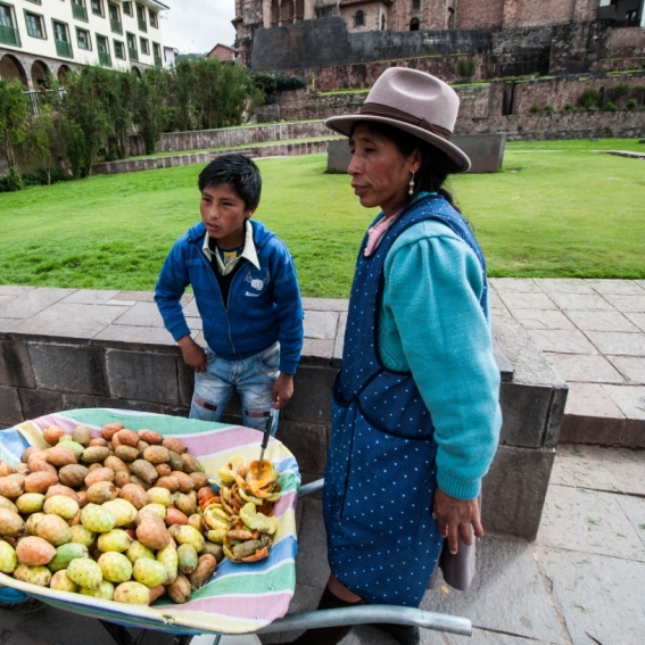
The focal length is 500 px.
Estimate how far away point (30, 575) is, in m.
1.43
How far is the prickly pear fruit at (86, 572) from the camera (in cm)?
141.6
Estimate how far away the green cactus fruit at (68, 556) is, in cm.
148.9
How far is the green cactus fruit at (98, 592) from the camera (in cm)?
140.6
